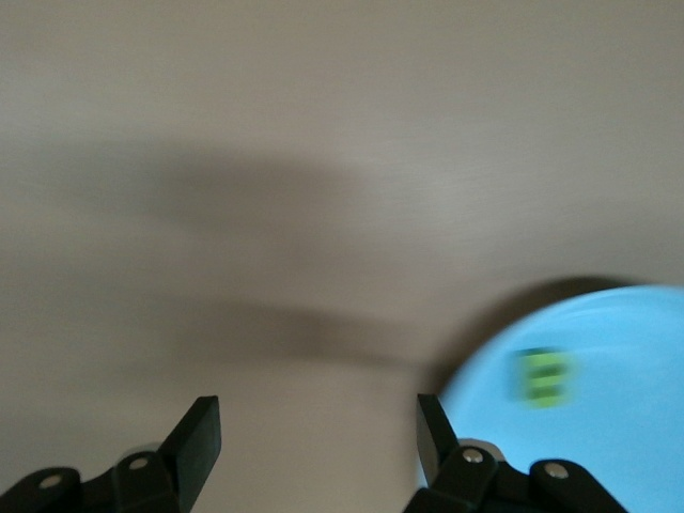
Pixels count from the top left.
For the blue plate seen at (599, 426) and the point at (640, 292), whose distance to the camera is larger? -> the blue plate seen at (599, 426)
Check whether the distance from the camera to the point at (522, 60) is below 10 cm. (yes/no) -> no
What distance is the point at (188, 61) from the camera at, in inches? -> approx. 8.0 in
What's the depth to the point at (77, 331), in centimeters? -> approx. 22.4 cm
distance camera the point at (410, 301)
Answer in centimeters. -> approx. 22.1 cm
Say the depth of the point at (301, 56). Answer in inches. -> approx. 8.0 in
